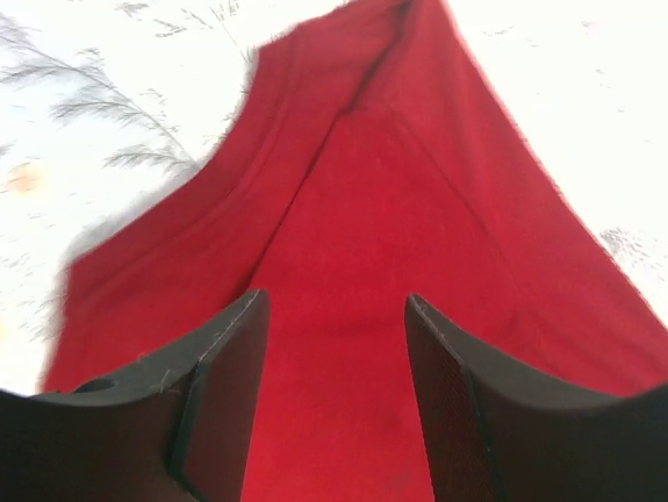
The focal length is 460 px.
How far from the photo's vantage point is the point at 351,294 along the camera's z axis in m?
0.281

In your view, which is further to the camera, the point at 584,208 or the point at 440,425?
the point at 584,208

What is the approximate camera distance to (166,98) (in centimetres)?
22.8

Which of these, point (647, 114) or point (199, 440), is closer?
point (199, 440)

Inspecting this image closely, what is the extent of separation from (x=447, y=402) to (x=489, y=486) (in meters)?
0.025

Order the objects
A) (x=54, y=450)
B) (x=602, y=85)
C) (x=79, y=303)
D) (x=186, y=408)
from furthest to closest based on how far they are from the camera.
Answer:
(x=602, y=85) > (x=79, y=303) > (x=186, y=408) > (x=54, y=450)

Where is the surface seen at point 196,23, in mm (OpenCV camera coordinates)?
(-68, -113, 225)

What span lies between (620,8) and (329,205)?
9.74 inches

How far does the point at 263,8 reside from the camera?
23.3cm

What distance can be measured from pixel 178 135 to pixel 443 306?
198 mm

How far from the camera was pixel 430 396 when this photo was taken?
0.105 metres

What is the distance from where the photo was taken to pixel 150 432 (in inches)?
2.40

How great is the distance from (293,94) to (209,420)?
0.199m

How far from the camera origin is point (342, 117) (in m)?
0.259

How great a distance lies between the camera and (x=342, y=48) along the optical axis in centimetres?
25.1

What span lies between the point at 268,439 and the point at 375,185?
0.172 meters

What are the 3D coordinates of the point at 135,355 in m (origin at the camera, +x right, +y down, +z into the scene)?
(-0.108, 0.056, 0.247)

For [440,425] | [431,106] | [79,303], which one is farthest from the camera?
[431,106]

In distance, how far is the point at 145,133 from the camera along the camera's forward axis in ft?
0.749

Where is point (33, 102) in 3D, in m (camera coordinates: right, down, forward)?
(-0.140, -0.069, 0.210)

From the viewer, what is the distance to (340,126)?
0.853 ft

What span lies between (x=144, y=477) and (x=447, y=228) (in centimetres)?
26.2

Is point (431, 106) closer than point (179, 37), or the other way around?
point (179, 37)
